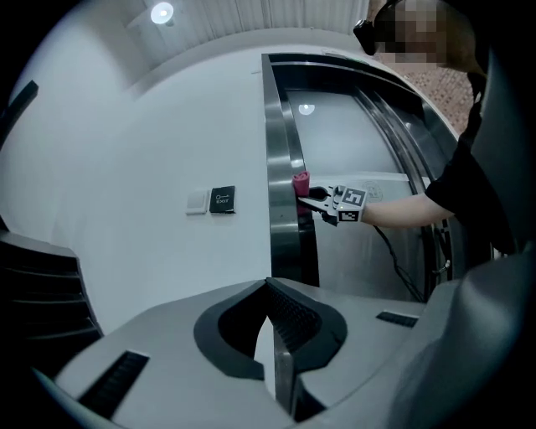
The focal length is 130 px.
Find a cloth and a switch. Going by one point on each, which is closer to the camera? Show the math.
Cloth: pixel (300, 181), depth ~ 33.6 cm
Switch: pixel (198, 202), depth ~ 41.8 cm
Compare the depths: 33.6 < 41.8
Closer: cloth
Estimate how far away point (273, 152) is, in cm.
40.3
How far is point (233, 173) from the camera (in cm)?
44.3
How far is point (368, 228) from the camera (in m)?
0.503
